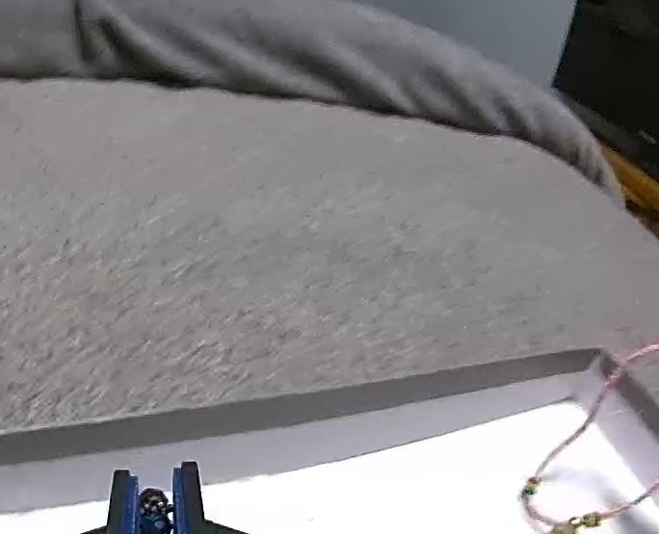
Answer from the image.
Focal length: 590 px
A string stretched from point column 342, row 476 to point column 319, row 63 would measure 21 in.
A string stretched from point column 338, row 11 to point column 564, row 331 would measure 19 in.
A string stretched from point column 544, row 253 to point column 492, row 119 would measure 13 in.
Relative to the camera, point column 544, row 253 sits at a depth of 19 in.
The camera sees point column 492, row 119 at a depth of 30 in.
